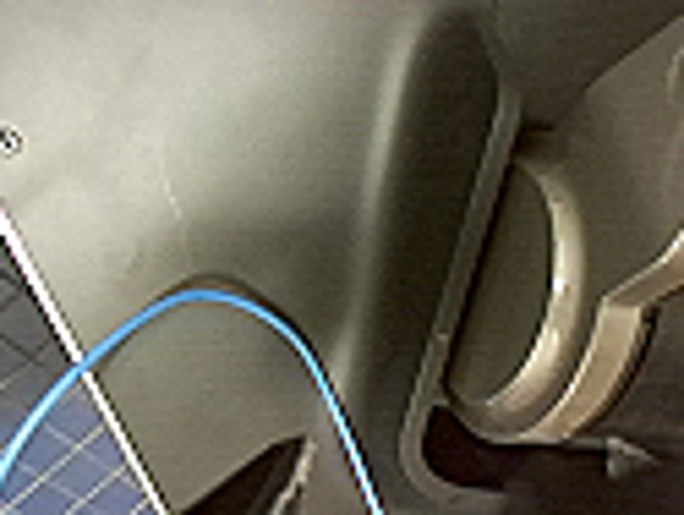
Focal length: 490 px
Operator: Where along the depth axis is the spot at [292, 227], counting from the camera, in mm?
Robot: 222 millimetres
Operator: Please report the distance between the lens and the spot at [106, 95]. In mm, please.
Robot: 196 millimetres
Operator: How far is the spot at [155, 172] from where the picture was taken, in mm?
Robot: 205 millimetres
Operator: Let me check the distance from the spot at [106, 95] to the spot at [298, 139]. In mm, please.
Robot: 75 millimetres
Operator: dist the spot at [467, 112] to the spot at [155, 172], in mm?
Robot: 132 millimetres
